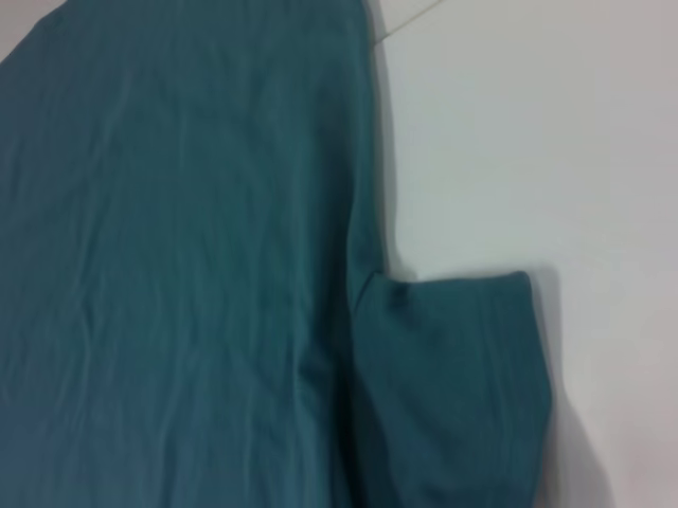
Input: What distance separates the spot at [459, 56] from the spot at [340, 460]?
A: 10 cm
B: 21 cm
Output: B
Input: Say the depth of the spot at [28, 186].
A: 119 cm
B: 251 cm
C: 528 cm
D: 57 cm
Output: D
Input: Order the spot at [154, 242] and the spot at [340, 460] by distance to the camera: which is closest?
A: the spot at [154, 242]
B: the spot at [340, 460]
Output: B
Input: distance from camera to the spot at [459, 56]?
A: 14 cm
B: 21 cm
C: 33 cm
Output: C
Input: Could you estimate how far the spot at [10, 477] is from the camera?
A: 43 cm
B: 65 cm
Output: A
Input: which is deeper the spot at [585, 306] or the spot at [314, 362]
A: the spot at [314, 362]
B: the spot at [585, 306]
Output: A
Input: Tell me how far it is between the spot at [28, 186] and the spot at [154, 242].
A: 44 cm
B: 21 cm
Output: B
